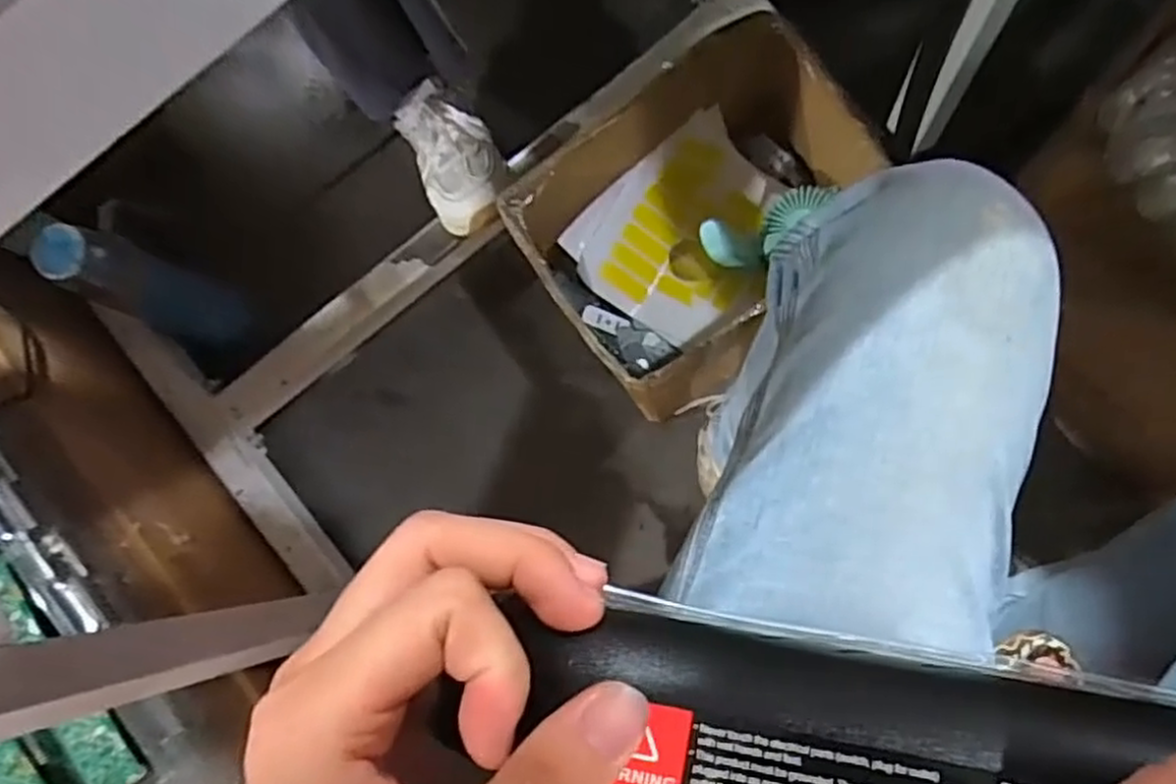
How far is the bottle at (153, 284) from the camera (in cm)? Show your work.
Edges: (34, 233), (246, 334)
True size ≈ 25.9 cm
Size in pixels = sqrt((246 - 34)^2 + (334 - 233)^2) = 235 px
Focal length ≈ 760 px
Depth = focal length * true size / size in pixels = 760 * 25.9 / 235 = 83.8 cm
